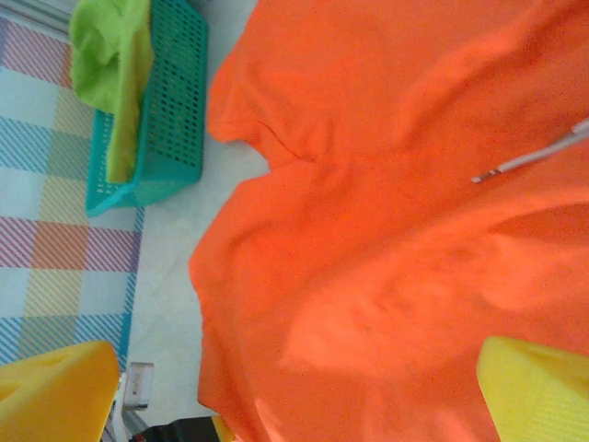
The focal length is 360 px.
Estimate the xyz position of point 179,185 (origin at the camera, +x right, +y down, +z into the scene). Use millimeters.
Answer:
(-165, -55, 538)

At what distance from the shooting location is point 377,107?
28.8 cm

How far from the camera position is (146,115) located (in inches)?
17.83

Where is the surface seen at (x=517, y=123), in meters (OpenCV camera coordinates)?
(0.139, -0.060, 0.219)

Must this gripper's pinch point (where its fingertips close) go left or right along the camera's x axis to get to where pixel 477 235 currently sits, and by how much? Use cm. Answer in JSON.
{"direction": "right", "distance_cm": 10.5}

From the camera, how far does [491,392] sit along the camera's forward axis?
0.088 metres

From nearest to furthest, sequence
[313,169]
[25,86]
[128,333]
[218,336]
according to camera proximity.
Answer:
[313,169] < [218,336] < [25,86] < [128,333]

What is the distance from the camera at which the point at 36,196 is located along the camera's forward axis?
65.7 centimetres

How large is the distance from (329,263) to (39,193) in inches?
24.22

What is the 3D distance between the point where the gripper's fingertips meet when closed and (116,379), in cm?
4.8

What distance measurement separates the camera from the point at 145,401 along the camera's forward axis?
0.351 m

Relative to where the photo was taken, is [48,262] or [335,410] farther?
[48,262]

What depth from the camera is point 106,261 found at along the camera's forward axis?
0.735m

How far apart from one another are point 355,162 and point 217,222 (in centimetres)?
17.9

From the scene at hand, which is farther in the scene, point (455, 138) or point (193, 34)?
point (193, 34)

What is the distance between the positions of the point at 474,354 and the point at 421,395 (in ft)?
0.151

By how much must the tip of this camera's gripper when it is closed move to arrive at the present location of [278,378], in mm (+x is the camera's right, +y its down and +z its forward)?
(-12, 103, 226)

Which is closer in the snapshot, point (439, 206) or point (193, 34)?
point (439, 206)

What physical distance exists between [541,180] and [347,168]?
5.95 inches

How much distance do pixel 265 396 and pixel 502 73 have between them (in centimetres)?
31.1

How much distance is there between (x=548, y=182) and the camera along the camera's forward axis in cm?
18.2

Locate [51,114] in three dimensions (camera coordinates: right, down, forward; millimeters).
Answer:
(-452, -203, 677)

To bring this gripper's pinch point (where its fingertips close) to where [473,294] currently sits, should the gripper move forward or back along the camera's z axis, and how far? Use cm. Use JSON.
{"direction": "forward", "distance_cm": 12.6}

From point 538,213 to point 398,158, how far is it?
10.9 cm

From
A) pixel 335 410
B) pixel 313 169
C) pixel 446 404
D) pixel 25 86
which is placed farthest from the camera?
pixel 25 86

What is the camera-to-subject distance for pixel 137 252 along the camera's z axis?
777 mm

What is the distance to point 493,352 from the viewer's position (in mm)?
87
